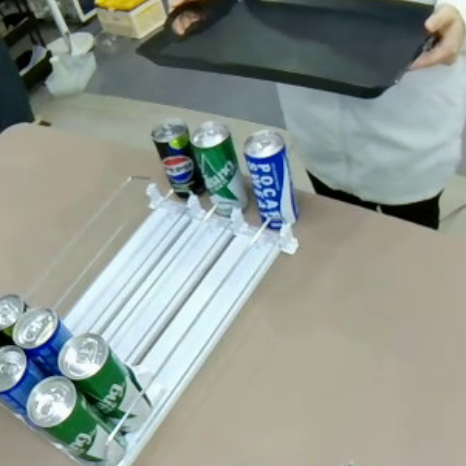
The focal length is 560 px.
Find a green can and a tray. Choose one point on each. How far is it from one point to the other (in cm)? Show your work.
Green can: pixel (89, 361), depth ≈ 52.0 cm
Tray: pixel (318, 39), depth ≈ 59.1 cm
Gap across the image ≈ 43.5 cm
Depth gap = 59.1 - 52.0 = 7.1 cm
Straight-line distance = √(gap across the image² + depth gap²) = √(43.5² + 7.1²) = 44.1 cm
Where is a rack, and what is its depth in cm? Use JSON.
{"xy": [160, 282], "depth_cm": 73.2}
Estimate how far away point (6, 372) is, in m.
0.539
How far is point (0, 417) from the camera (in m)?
0.686
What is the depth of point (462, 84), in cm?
72.7
